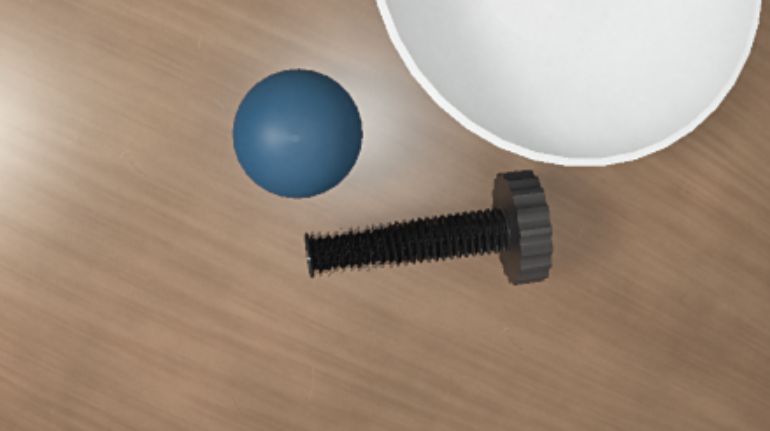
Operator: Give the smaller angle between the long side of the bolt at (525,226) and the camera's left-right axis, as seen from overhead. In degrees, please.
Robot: 7
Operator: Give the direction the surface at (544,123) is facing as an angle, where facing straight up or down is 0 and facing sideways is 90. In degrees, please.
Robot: 49
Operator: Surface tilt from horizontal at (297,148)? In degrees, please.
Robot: 8
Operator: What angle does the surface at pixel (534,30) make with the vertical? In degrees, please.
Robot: 90
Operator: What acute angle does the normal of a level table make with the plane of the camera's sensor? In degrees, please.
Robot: 78
